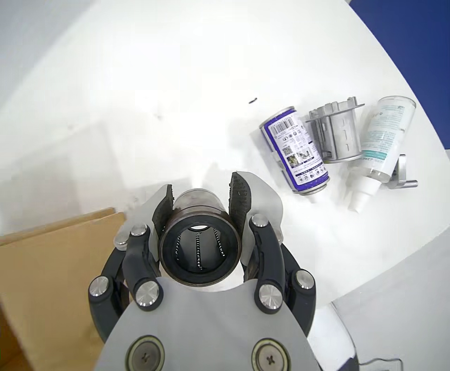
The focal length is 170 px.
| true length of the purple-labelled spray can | 4 inches |
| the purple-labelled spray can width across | 2 inches |
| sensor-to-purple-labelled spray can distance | 7 inches |
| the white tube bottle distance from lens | 7 inches |
